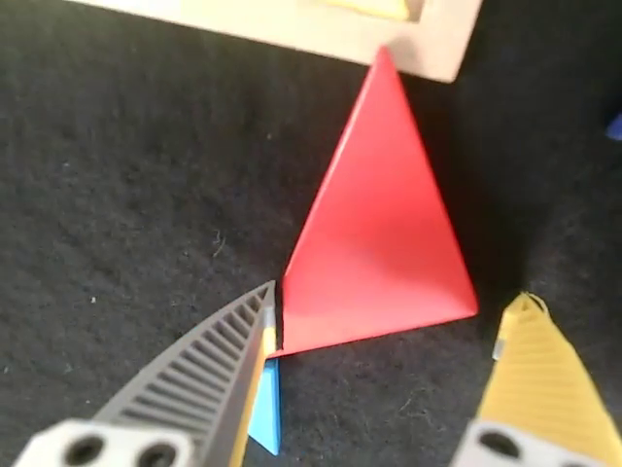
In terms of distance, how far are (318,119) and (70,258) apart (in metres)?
0.10

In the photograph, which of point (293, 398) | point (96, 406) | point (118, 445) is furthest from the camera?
point (96, 406)

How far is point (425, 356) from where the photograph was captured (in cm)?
13.1

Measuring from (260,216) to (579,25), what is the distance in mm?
86

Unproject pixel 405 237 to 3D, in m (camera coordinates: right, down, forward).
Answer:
(0.027, 0.002, 0.112)

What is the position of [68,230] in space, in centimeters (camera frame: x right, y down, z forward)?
(-7.4, 0.0, 14.2)

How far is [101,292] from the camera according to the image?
14.9 cm

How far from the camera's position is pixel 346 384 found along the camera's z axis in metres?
0.14

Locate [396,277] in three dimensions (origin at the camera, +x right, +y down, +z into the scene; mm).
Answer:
(25, 13, 116)

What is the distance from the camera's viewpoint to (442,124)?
0.348ft

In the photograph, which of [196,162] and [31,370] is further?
[31,370]

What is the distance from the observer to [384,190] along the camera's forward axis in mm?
109

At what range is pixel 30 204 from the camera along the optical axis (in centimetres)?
14.2

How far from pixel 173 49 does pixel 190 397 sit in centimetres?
8.4

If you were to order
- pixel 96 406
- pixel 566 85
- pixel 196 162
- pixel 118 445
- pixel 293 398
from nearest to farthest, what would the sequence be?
pixel 118 445
pixel 566 85
pixel 196 162
pixel 293 398
pixel 96 406

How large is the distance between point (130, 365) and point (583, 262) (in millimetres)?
145

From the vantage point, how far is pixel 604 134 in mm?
99

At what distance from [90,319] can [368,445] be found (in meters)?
0.10

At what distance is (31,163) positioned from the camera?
0.14 meters

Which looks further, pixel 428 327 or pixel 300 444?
pixel 300 444

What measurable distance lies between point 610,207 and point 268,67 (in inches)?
3.48

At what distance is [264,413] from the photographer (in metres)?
0.15

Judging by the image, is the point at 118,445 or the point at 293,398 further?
the point at 293,398
